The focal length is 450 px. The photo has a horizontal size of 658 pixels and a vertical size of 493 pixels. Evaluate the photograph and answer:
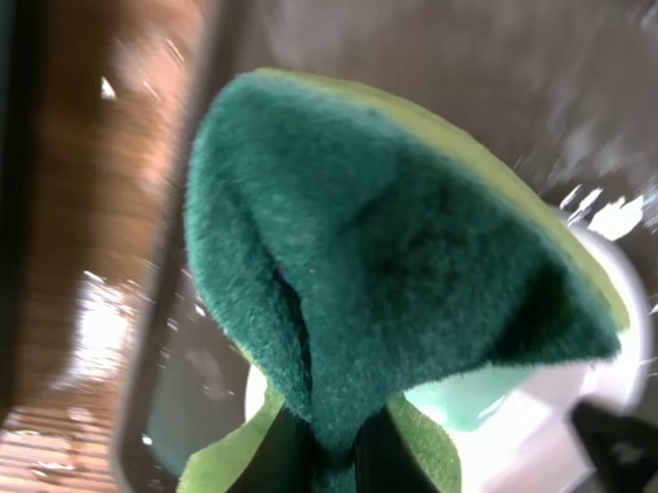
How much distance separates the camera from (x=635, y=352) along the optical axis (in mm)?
228

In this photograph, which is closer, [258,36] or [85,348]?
[258,36]

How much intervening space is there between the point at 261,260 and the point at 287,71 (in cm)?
10.6

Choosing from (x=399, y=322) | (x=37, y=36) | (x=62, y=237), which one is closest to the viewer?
(x=399, y=322)

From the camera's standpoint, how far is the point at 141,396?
0.670 feet

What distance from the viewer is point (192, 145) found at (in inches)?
6.80

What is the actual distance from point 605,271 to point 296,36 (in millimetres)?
177

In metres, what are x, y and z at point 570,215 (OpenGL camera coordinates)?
(0.110, 0.014, -0.198)

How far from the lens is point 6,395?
197 millimetres

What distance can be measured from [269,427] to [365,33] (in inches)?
5.70

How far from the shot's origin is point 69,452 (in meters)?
0.211

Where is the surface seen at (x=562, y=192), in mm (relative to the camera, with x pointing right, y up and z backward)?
(104, 24, -194)

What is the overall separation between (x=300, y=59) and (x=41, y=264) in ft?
0.432

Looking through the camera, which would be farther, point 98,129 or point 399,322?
point 98,129

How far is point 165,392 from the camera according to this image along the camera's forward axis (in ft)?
0.671

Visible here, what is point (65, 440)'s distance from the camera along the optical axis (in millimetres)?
209

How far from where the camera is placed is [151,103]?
0.167 metres

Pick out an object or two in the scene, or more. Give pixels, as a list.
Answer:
- sponge [377,260]
